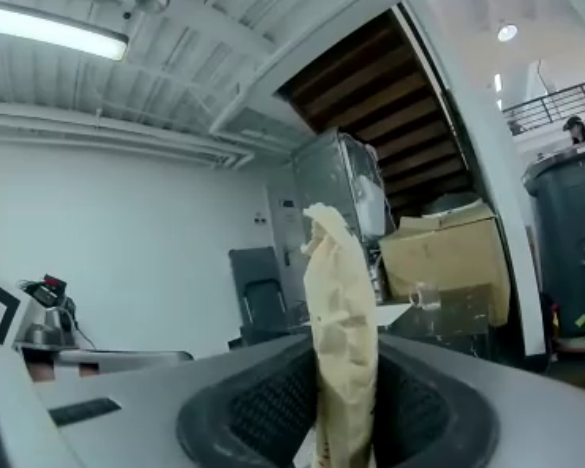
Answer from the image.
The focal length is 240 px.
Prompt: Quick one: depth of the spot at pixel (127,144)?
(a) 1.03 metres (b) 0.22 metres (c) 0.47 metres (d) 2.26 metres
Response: d

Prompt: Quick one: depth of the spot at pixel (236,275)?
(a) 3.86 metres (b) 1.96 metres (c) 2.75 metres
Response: c

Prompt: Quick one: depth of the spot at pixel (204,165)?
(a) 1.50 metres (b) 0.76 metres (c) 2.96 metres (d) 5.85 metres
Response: c

